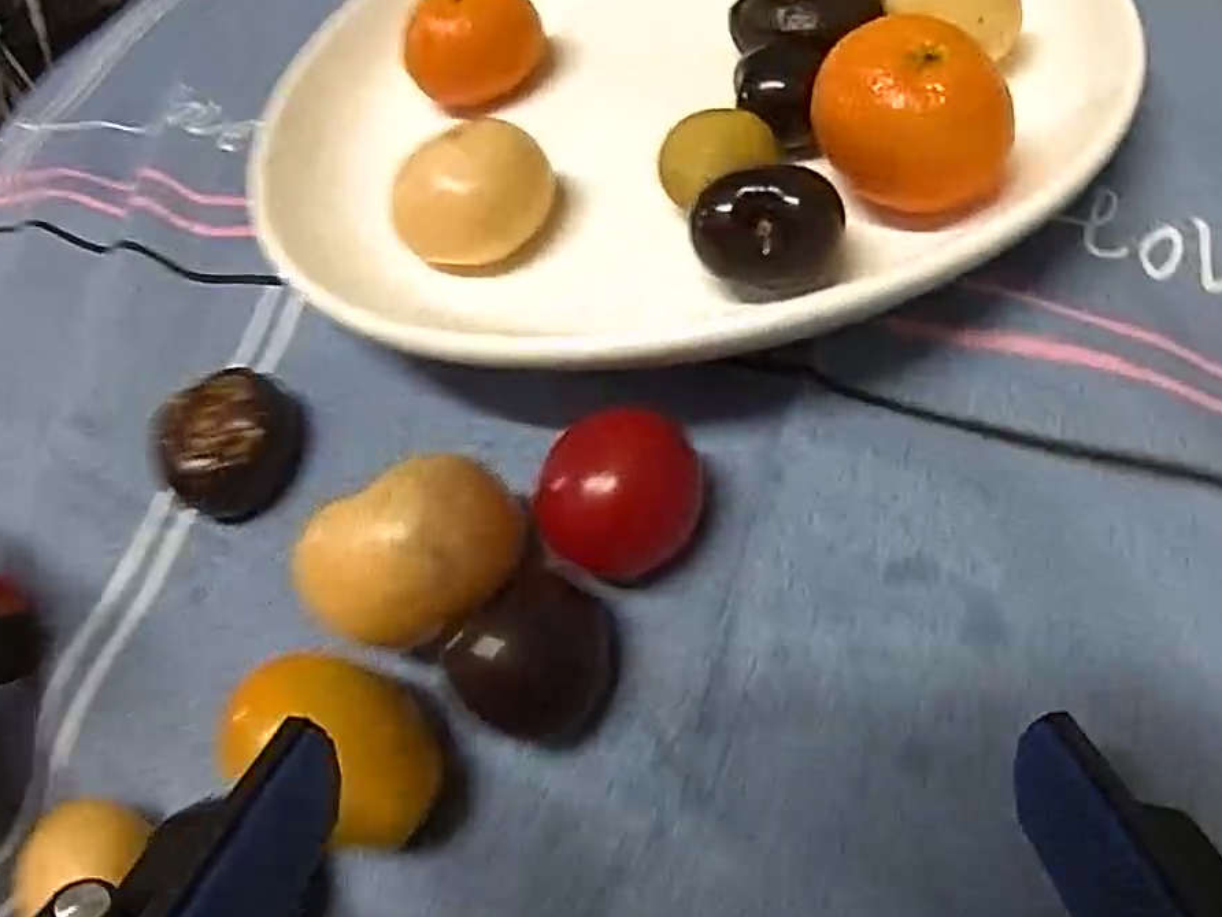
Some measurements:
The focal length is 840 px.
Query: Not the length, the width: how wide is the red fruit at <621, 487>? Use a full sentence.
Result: The estimated width of the red fruit at <621, 487> is 3.1 centimeters.
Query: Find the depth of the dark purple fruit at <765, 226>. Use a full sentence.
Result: In camera coordinates, the dark purple fruit at <765, 226> has a depth of 16.3 centimeters.
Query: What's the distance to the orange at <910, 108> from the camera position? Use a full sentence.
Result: Seen from the camera, the orange at <910, 108> lies at a depth of 15.6 centimeters.
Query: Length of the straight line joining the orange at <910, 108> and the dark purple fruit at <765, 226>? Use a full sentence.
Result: In the real scene, the orange at <910, 108> and the dark purple fruit at <765, 226> are separated by 4.0 centimeters, point to point.
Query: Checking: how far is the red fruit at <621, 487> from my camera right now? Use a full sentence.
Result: The red fruit at <621, 487> is at a depth of 15.0 centimeters.
